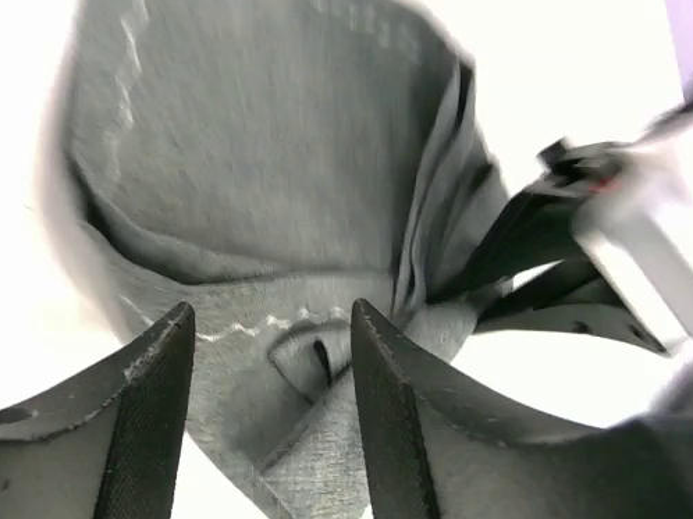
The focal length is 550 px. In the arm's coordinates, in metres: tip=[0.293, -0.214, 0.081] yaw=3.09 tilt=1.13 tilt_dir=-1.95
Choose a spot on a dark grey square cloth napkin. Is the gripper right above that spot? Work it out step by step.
Dark grey square cloth napkin: at (280, 164)
Spot straight below the gripper: (161, 317)
Error right in the picture ≈ 0.054 m
Error up in the picture ≈ 0.069 m
Picture right, in the arm's axes = (cos(yaw), sin(yaw)) = (cos(3.09), sin(3.09)) = (-0.999, 0.052)
Picture up, in the arm's axes = (-sin(yaw), cos(yaw)) = (-0.052, -0.999)
Move = error right × picture right + error up × picture up = 0.054 × (-0.999, 0.052) + 0.069 × (-0.052, -0.999) = (-0.058, -0.066) m
New position = tip + move = (0.293, -0.214) + (-0.058, -0.066) = (0.235, -0.280) m
Length of the move = √((-0.058)² + (-0.066)²) = 0.088 m
Lined up (within 0.02 m)? 0.088 ≥ 0.02, so no
